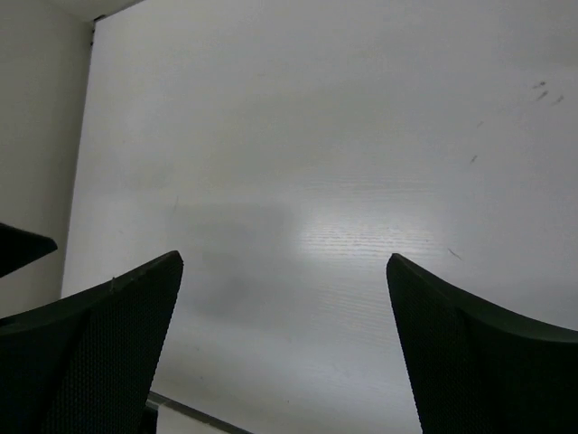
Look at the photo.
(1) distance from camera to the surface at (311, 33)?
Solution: 46.6 centimeters
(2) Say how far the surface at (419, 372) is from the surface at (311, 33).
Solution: 45.9 centimeters
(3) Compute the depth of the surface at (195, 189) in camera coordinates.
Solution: 54.2 centimeters
